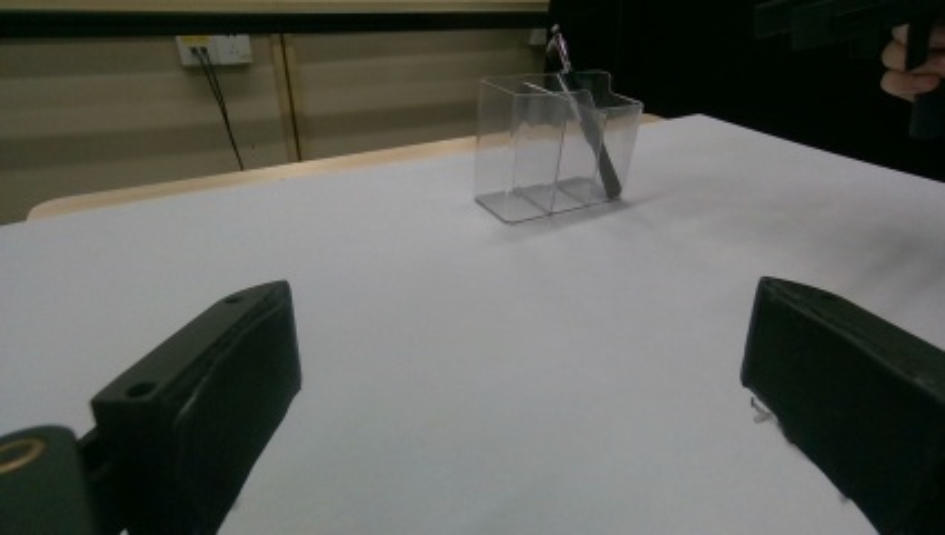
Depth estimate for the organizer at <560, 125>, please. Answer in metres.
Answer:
0.36
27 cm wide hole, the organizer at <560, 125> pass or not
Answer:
yes
